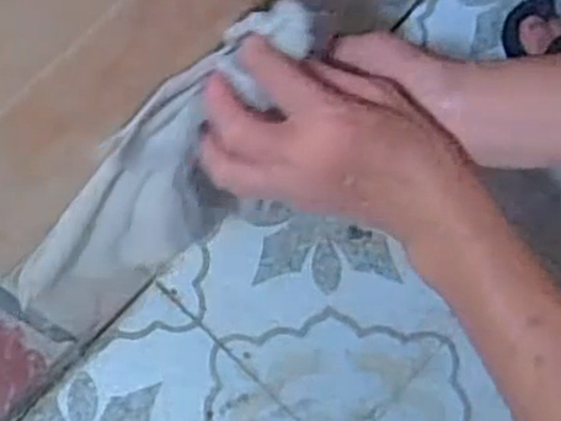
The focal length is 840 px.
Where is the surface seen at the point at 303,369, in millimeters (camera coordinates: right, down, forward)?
(16, 130, 717)

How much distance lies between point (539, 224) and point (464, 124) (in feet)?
1.089

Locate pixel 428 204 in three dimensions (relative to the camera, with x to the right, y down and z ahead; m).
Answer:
(0.070, -0.004, 0.422)

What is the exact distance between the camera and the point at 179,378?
2.320 ft

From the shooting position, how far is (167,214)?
439mm

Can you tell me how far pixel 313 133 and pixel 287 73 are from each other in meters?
0.033

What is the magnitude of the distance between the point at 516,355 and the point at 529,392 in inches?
0.65

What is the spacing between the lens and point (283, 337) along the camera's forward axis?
720 millimetres

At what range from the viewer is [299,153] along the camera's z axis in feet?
1.372

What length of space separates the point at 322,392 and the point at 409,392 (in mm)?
70

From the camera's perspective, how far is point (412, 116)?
1.443ft

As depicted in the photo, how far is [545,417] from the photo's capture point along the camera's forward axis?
1.266ft

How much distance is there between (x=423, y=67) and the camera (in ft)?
1.576

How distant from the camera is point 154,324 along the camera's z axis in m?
0.716

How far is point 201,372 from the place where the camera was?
710 millimetres

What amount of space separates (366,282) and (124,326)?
207 millimetres

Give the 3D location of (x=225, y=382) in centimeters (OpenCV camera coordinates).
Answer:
(-4.8, 14.0, 70.9)
